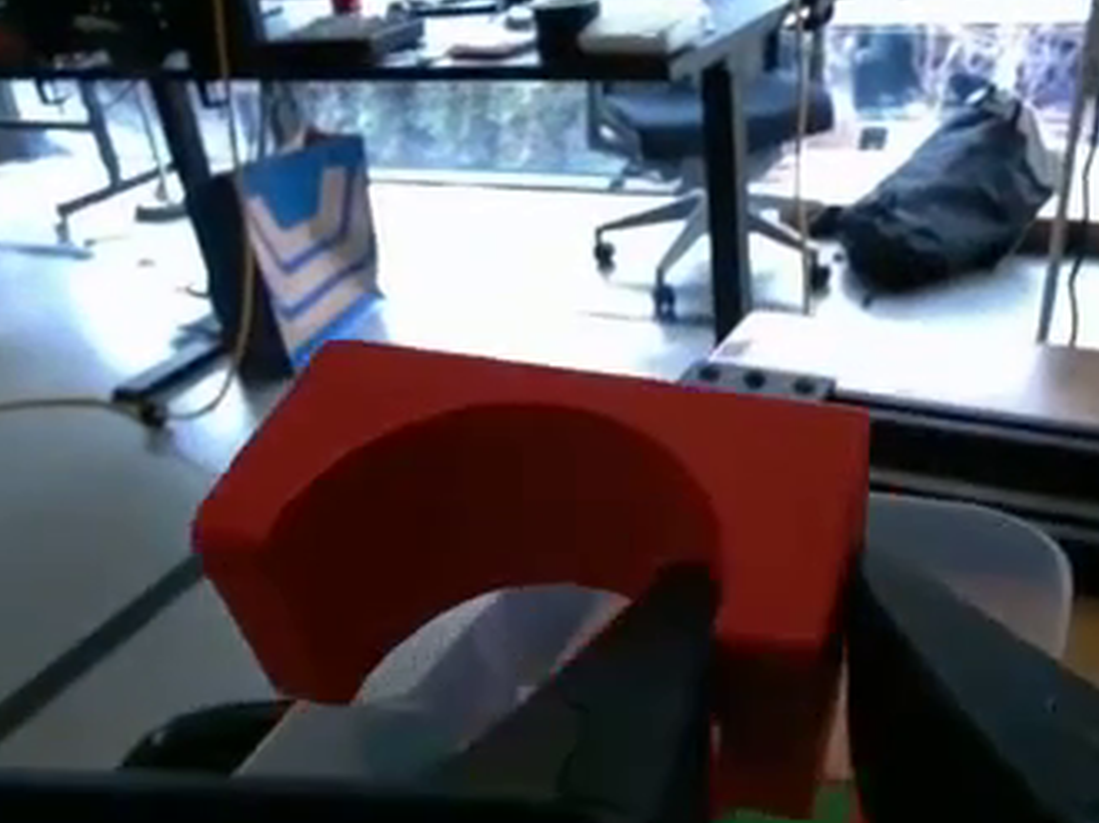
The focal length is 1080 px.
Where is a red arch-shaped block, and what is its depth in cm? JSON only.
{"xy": [534, 521], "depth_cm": 12.1}
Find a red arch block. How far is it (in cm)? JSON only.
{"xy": [787, 581], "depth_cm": 9.3}
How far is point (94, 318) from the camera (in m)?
2.97
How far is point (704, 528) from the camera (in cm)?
10.3
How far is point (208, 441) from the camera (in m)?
2.30
